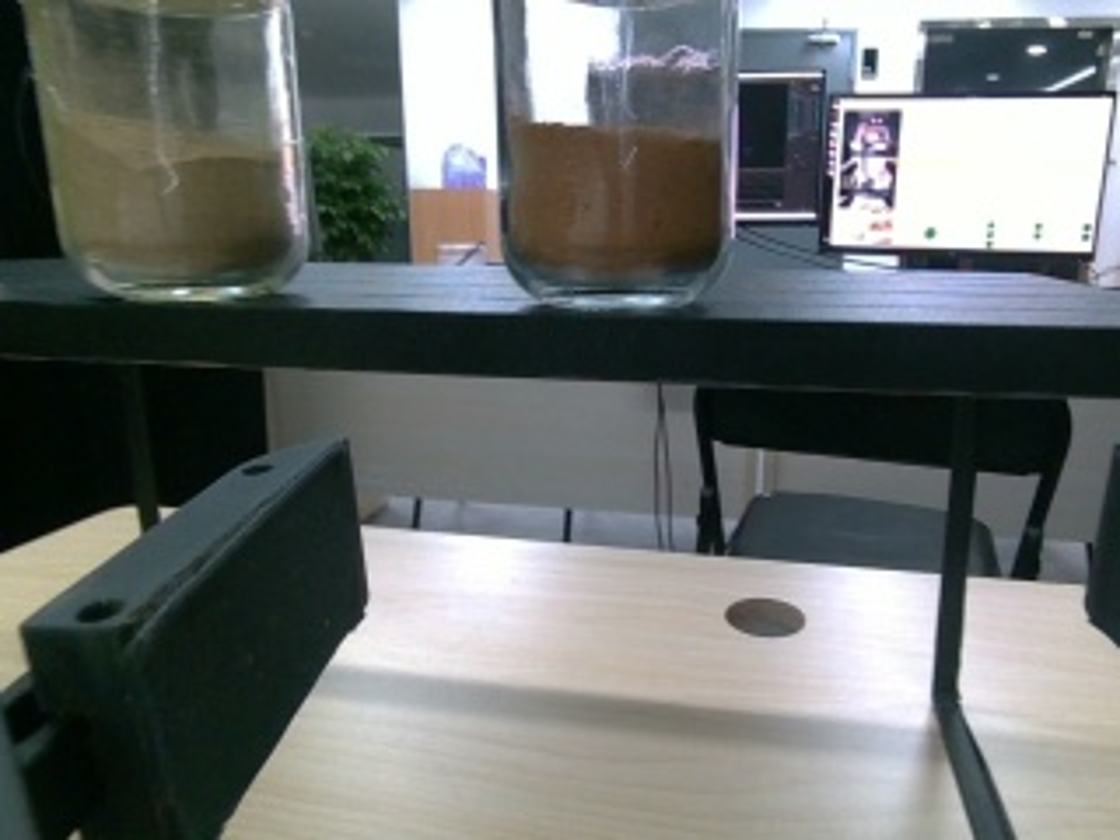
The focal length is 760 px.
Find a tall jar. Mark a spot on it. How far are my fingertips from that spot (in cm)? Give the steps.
Where the fingertips would meet: at (712, 461), depth ≈ 11.2 cm
Tall jar: at (614, 64), depth ≈ 16.3 cm
Ahead = object depth - fingertip depth = 16.3 - 11.2 = 5.1 cm
Right of the fingertips ≈ -1.7 cm
Down from the fingertips ≈ -8.2 cm
Distance = √(ahead² + right² + down²) = √(5.1² + (-1.7)² + (-8.2)²) = 9.8 cm
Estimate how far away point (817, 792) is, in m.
0.327
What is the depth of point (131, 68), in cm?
17.7
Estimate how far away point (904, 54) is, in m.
4.127
